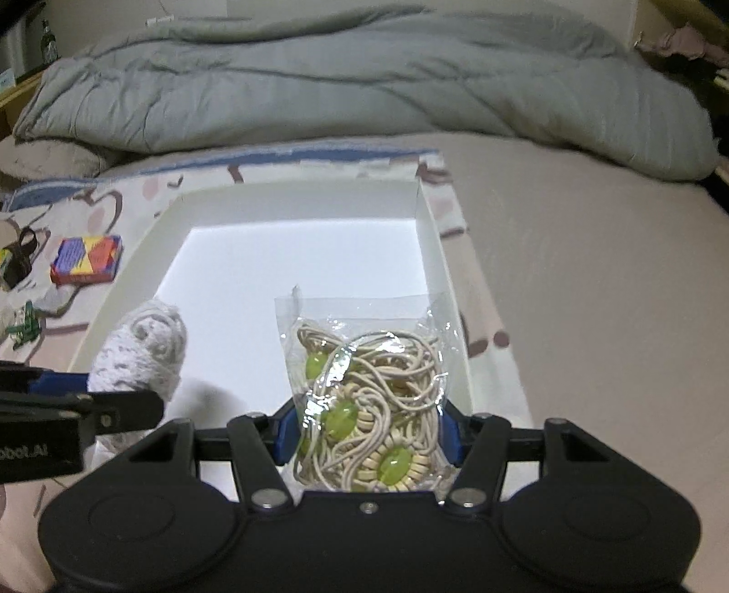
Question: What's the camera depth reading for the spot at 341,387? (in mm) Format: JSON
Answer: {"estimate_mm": 128}

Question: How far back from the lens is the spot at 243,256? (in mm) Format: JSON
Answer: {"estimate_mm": 318}

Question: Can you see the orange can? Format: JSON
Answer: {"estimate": false}

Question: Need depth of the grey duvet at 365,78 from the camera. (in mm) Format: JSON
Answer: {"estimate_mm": 497}

